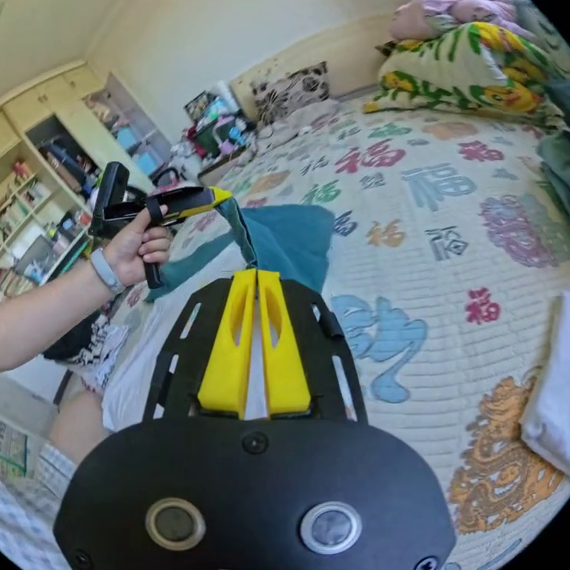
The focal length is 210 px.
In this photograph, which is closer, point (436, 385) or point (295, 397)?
point (295, 397)

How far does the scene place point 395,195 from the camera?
1.383 feet

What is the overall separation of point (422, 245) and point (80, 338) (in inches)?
36.19

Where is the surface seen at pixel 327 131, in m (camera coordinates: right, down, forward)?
(0.249, -0.805, 0.970)

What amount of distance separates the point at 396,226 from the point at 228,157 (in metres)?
1.892

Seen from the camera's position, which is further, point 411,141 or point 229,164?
point 229,164

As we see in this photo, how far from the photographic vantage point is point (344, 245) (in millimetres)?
399

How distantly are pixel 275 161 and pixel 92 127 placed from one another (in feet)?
8.854

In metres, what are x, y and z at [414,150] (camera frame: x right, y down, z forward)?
(0.395, -0.387, 0.503)

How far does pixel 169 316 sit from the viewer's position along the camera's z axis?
53.4 centimetres

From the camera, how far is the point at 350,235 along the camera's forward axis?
0.409 m

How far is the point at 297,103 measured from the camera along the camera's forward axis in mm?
1339

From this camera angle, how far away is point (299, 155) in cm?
89.3

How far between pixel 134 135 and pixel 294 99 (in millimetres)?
2517

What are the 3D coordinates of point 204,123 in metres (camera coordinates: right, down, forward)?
(-0.755, -1.599, 1.670)

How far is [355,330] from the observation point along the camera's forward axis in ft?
0.952

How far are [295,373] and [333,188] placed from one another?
577mm

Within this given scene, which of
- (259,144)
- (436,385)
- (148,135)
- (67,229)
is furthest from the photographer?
(148,135)

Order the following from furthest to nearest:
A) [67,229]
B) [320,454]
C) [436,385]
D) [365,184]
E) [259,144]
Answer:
1. [67,229]
2. [259,144]
3. [365,184]
4. [436,385]
5. [320,454]

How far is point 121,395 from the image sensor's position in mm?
415

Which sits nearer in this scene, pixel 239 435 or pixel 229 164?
pixel 239 435

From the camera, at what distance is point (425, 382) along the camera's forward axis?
20.7 cm

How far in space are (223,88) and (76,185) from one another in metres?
2.032
